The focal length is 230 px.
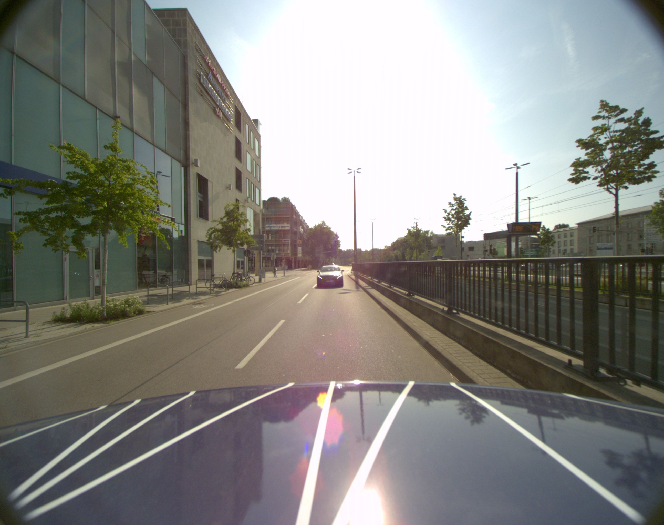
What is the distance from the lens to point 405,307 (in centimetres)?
659

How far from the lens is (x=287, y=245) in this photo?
7263 cm

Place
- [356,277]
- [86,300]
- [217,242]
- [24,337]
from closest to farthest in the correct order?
[24,337]
[86,300]
[217,242]
[356,277]

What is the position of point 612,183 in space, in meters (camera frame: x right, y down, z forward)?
(8.47, -2.46, 7.07)

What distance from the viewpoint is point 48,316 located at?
26.7 feet

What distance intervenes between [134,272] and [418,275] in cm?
1510

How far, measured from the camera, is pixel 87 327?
272 inches

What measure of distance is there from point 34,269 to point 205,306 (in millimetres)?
6064

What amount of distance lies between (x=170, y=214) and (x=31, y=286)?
857 centimetres

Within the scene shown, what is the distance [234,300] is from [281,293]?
2.65 metres

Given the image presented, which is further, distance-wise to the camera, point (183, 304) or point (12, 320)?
point (183, 304)

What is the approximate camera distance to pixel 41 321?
7.45 meters

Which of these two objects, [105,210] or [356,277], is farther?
[356,277]

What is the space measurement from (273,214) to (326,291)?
2512 inches

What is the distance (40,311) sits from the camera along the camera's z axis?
8.90 metres

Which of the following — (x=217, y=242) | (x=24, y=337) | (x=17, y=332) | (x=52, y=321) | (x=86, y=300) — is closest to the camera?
(x=24, y=337)

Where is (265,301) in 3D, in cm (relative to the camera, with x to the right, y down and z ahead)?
(-327, 174, 1123)

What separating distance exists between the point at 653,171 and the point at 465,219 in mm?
10723

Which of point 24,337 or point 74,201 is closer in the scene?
point 24,337

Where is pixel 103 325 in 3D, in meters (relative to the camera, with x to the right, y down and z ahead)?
(-7.10, 1.87, 7.20)

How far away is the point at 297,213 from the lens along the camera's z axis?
79.1m

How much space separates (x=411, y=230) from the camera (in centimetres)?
2686

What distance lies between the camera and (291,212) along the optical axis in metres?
71.2
